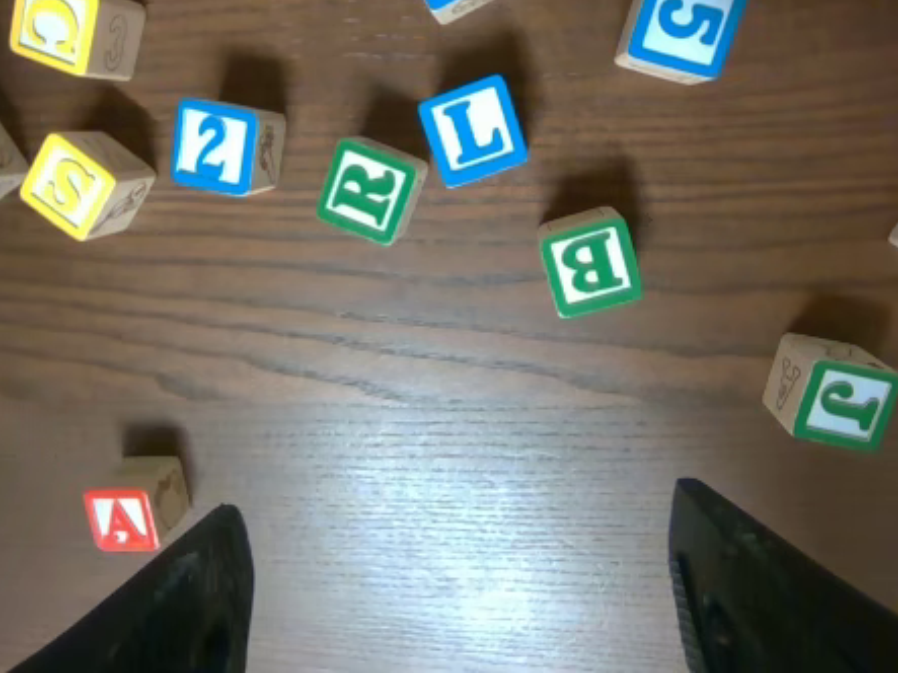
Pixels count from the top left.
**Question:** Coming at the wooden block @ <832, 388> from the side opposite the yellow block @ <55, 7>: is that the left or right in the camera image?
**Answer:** Right.

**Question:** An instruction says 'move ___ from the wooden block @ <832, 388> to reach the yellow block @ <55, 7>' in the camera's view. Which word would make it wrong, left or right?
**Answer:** Right.

